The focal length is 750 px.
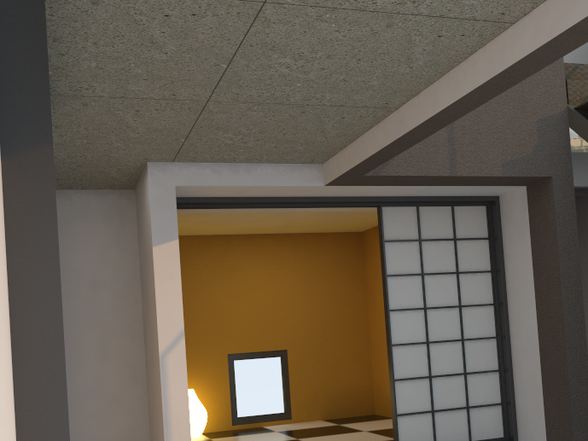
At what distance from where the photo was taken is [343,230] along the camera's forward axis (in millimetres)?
8356

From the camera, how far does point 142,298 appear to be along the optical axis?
17.4 ft

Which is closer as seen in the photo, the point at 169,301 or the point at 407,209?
the point at 169,301

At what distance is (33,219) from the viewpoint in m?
1.64

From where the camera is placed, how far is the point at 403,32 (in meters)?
2.99

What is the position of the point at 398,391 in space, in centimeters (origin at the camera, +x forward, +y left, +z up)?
(547, -77, -127)

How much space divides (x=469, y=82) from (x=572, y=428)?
286 cm

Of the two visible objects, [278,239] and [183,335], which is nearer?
[183,335]

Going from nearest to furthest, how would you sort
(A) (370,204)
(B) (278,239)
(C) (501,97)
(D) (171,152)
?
(D) (171,152) < (C) (501,97) < (A) (370,204) < (B) (278,239)

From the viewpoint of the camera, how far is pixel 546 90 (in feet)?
17.5

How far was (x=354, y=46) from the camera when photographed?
3099 mm

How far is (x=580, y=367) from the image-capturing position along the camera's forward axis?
199 inches

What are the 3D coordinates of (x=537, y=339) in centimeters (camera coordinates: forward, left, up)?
(537, -177, -87)

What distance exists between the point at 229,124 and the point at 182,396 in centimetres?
168

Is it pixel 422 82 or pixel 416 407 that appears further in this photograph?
pixel 416 407

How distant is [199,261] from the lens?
793 centimetres

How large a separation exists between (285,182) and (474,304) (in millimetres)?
1883

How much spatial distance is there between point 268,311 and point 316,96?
4.66 m

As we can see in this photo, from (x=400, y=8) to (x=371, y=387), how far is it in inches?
240

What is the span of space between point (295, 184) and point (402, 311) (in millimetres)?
1345

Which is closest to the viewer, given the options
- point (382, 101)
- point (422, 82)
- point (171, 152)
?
point (422, 82)

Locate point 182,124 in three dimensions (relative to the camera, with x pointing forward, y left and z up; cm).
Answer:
(401, 58, 49)

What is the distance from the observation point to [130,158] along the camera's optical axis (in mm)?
4623
